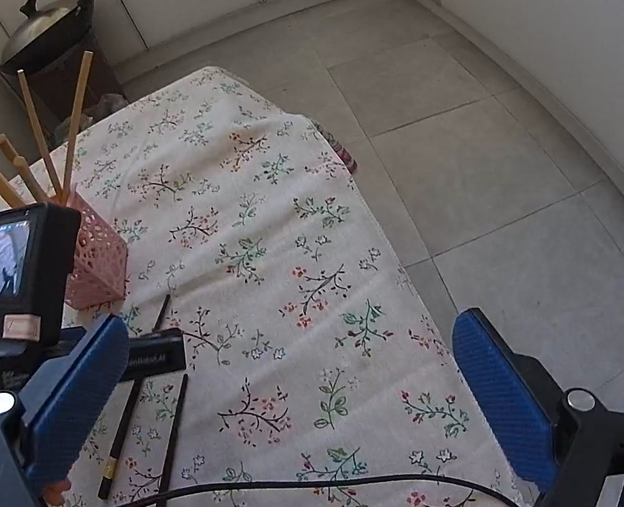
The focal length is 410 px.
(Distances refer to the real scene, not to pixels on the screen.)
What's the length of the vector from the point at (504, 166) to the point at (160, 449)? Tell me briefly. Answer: About 68.1 cm, straight-line.
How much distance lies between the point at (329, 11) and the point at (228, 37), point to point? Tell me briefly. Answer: 34.9 cm or so.
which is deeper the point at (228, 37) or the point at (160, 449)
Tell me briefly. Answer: The farther one is the point at (228, 37).
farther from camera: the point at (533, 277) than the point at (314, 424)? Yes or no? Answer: Yes.
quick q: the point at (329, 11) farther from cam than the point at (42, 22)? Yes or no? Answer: Yes.
